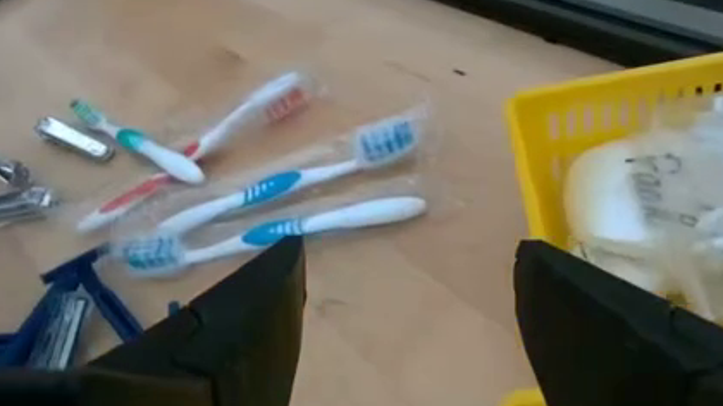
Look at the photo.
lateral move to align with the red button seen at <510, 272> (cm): not in this picture
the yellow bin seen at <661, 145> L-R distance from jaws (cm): 10.6 right
